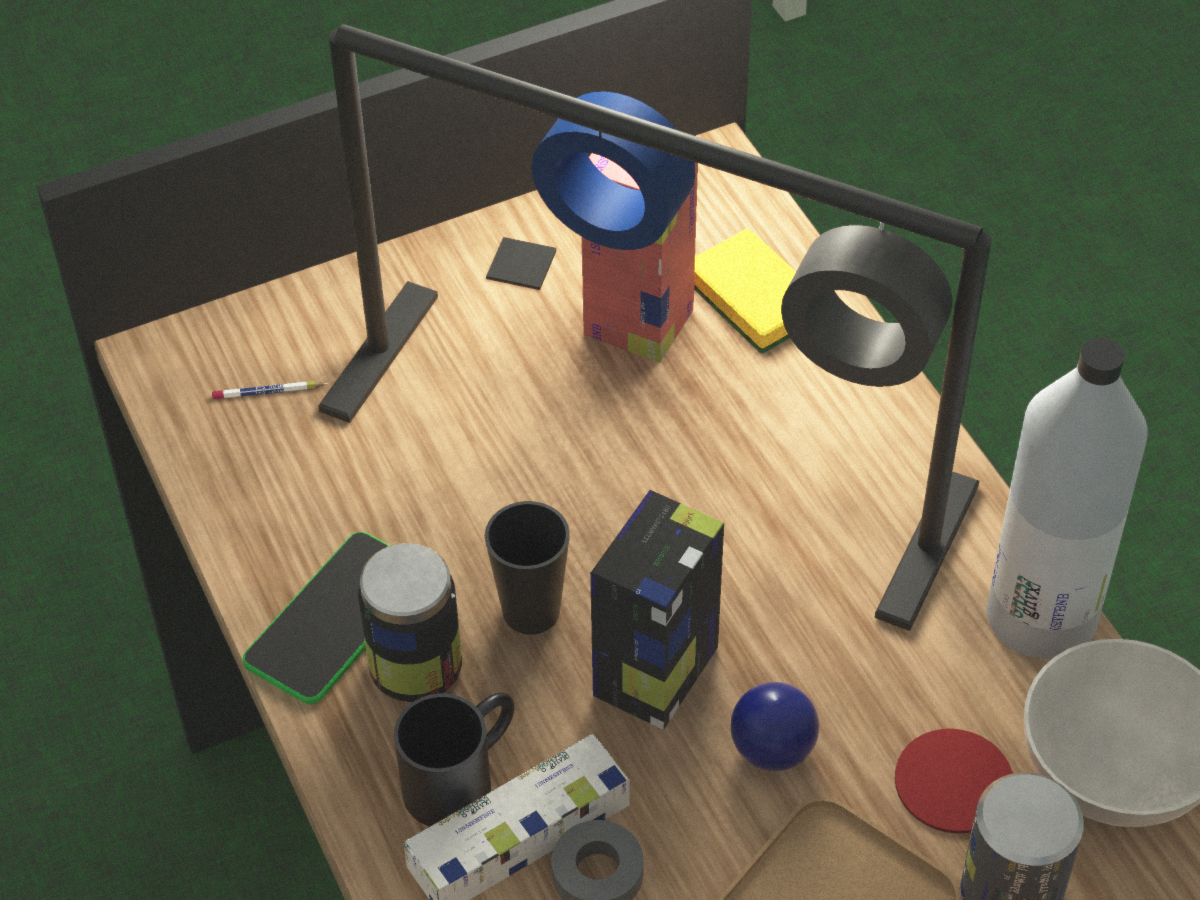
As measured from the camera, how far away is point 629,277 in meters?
1.99

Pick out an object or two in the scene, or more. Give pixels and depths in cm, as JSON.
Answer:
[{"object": "coaster", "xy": [947, 777], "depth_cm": 179.0}, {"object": "can", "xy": [1022, 840], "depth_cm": 163.5}]

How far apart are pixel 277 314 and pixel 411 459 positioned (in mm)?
208

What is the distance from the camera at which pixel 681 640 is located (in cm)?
176.7

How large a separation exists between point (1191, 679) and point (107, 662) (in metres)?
1.34

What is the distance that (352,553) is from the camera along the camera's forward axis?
192.2 centimetres

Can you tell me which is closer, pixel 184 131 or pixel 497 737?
pixel 497 737

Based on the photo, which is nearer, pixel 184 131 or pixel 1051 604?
pixel 1051 604

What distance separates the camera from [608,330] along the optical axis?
2059mm

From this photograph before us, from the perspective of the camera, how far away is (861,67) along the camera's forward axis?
329.3cm

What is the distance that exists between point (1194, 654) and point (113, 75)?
1660mm

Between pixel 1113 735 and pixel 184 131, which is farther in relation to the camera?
pixel 184 131

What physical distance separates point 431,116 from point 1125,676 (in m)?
0.76

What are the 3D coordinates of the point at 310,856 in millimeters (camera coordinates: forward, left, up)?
(2520, 307, -431)

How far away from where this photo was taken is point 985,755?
5.910 ft

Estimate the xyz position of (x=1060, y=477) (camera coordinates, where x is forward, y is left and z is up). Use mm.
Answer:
(1692, -328, -20)

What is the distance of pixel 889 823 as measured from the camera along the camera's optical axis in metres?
1.77

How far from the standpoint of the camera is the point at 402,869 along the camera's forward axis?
1.75 m
